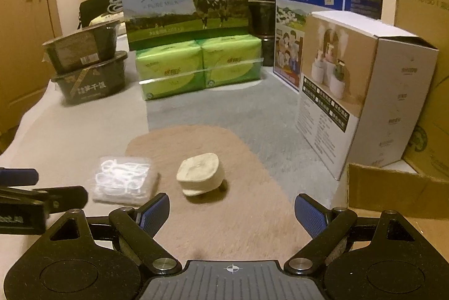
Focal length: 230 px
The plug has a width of 51 mm.
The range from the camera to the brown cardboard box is 191 mm.
